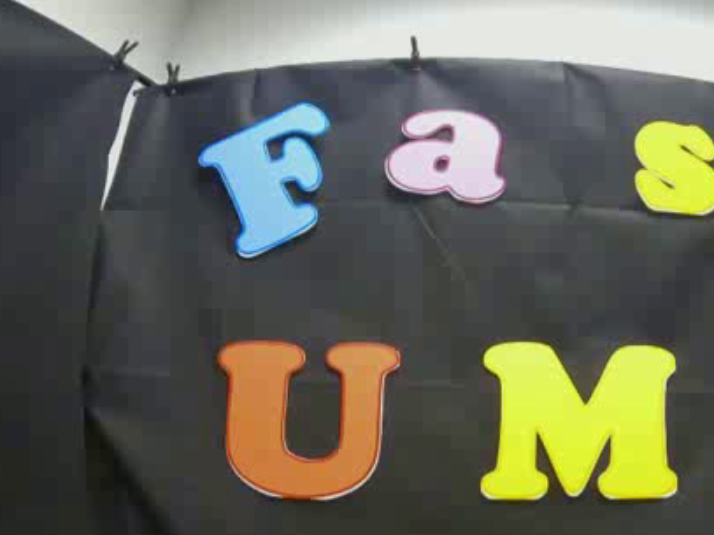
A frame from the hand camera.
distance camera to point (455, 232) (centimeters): 99
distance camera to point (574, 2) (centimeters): 120
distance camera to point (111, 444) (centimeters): 89
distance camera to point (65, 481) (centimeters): 81
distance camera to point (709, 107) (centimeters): 101
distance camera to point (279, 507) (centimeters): 84
